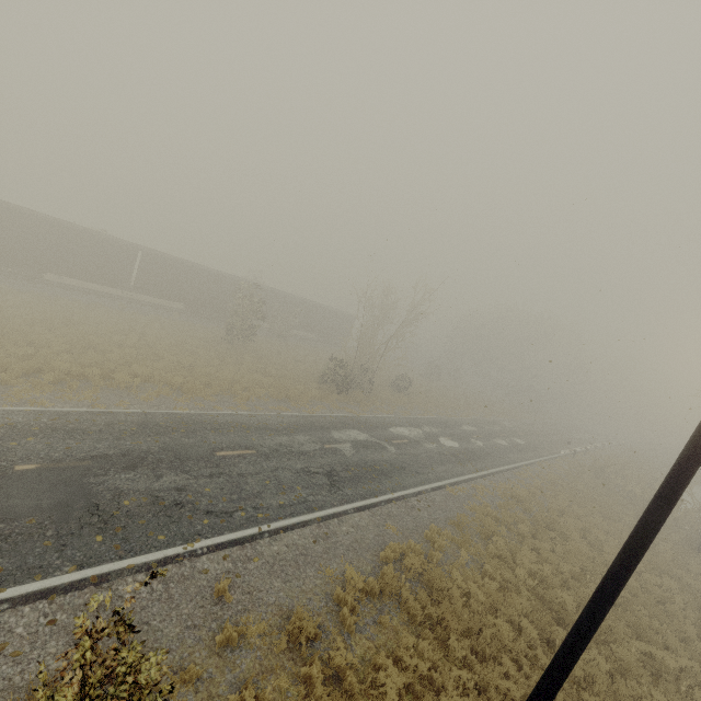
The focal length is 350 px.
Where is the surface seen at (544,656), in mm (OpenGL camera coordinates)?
(4520, -7117, -8148)

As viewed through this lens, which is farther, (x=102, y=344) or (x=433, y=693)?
(x=102, y=344)

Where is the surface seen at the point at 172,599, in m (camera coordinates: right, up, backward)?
(-3.53, -4.94, -6.95)

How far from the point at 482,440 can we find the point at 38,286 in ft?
113

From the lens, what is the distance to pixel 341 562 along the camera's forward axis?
31.2 feet

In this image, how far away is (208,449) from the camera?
12.2m

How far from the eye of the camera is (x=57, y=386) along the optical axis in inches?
532

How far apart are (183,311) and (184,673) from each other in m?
33.5

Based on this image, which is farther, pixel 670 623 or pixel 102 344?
pixel 102 344

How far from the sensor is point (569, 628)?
9969 mm

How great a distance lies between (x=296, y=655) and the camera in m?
6.72

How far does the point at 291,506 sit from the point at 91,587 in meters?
5.25

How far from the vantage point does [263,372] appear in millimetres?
23922

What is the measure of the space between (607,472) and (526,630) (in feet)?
81.7

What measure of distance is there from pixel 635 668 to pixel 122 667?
479 inches

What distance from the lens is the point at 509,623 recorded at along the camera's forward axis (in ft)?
30.5

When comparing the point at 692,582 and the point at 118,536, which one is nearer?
the point at 118,536

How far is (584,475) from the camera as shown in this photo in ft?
84.5

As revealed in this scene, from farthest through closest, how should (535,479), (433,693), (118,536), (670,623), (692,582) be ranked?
(535,479)
(692,582)
(670,623)
(118,536)
(433,693)

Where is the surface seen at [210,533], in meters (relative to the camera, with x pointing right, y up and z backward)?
(-3.46, -4.55, -8.69)

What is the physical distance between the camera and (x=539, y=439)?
34.5 metres

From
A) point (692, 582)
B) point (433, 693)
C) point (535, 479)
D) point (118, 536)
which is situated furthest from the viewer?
point (535, 479)

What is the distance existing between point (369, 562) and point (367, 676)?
3.02 metres
